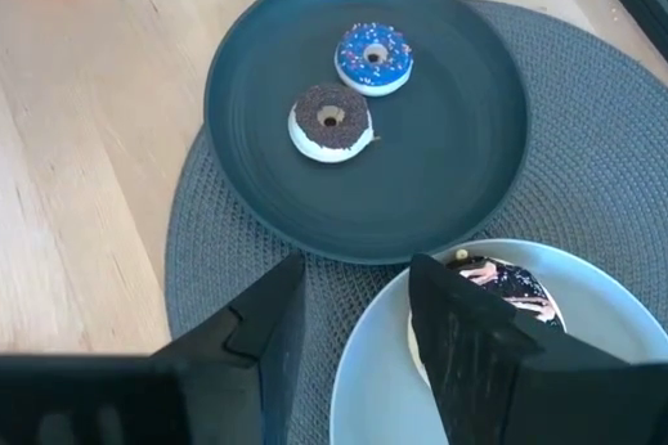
Is it necessary for the blue-iced mini donut at x=373, y=54 to move right to become aligned with the motionless gripper?
Options: Yes | No
Answer: No
is the sprinkled chocolate donut at x=330, y=118 farther than 2.9 inches from the gripper fingertips, measured straight-line?
Options: No | Yes
Answer: Yes
If we want the gripper farther from the smaller pale grey plate at x=385, y=412, do we nudge it right or left?
Options: left | right
Answer: left
